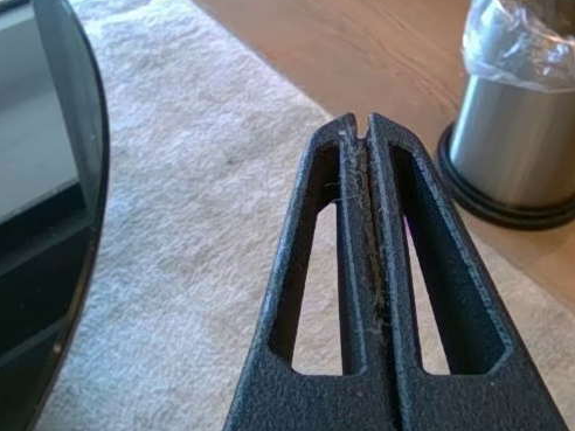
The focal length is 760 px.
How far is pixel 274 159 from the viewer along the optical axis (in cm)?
111.9

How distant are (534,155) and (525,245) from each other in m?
0.132

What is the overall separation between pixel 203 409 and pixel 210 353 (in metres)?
0.070

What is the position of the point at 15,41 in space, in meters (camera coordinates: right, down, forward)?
(-0.208, -0.133, 0.577)

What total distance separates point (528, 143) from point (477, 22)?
0.174 meters

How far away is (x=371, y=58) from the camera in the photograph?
129.5cm

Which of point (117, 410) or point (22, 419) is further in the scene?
point (117, 410)

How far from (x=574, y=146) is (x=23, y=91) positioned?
2.244 feet

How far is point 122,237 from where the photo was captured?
1013mm

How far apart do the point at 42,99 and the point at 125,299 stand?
454 mm

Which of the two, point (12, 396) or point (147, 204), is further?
point (147, 204)

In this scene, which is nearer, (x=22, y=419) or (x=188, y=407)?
(x=22, y=419)

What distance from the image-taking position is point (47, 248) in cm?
45.4

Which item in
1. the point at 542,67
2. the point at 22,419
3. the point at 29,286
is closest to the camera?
the point at 22,419

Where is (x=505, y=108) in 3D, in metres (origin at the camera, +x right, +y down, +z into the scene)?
(0.268, -0.132, 0.935)

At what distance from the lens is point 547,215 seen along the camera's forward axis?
1.038m

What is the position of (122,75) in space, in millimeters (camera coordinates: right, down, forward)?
(-269, -226, 1228)

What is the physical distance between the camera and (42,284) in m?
0.438

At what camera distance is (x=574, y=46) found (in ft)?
2.665

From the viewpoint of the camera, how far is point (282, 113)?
1184 mm

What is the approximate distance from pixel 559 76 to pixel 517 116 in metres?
0.120

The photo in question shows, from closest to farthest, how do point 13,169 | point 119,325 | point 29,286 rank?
point 29,286 → point 13,169 → point 119,325

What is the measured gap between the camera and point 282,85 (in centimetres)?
122.6
